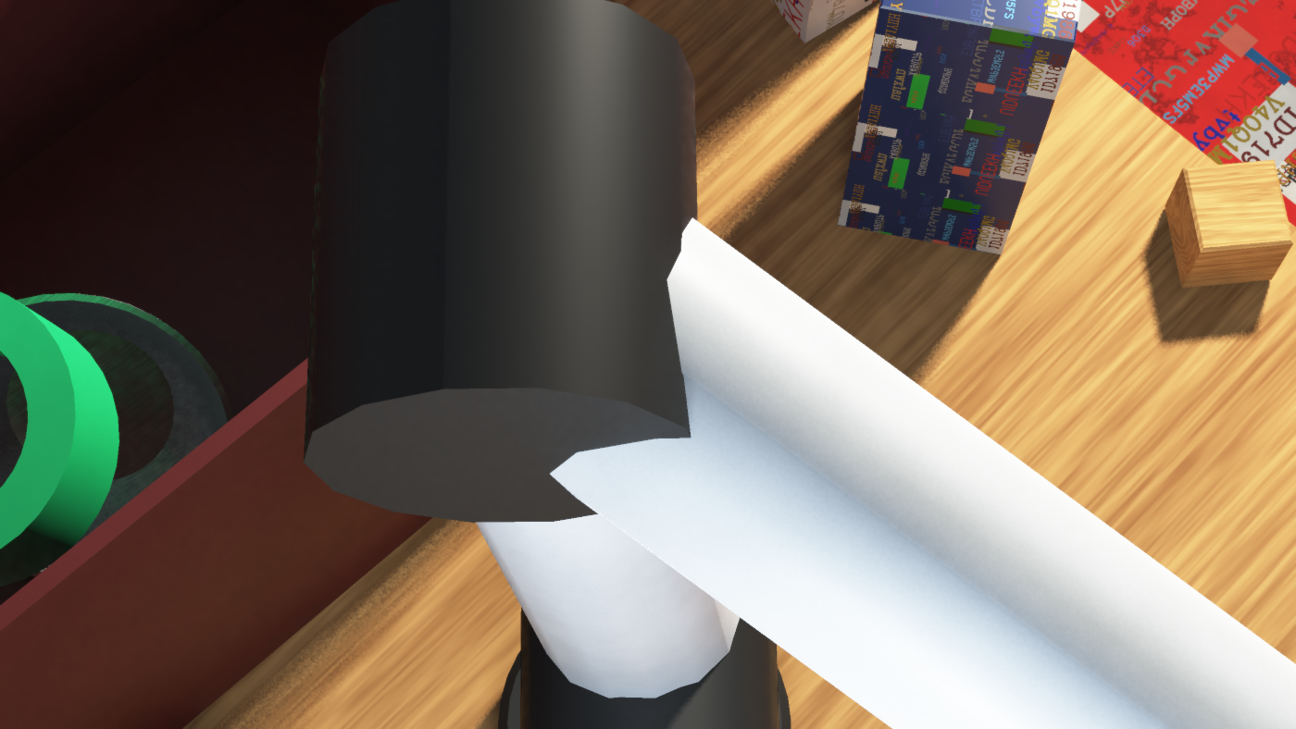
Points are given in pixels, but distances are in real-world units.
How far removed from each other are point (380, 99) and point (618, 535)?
6.48 inches

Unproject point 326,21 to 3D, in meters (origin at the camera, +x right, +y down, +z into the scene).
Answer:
(-0.151, -0.161, 1.147)

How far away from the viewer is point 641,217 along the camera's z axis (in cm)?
54.7

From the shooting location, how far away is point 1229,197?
3.527ft

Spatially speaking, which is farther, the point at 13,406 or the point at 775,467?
the point at 13,406

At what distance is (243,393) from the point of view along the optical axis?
1076 millimetres

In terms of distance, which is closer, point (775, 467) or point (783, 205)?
point (775, 467)

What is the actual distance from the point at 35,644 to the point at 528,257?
382mm

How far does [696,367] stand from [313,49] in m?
0.64

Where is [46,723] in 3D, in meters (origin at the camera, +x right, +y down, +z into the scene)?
(-0.222, 0.133, 0.904)

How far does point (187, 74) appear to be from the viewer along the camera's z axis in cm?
113.5

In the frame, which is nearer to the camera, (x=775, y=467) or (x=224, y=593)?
(x=775, y=467)

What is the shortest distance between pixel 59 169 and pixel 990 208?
1.380 feet

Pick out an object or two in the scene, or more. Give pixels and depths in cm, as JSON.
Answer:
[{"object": "box", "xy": [954, 117], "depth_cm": 100.0}]

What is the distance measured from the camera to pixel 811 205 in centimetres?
111.7

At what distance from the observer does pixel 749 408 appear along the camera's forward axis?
546 mm

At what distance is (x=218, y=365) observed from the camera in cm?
108.1

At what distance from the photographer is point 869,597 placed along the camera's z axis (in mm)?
550
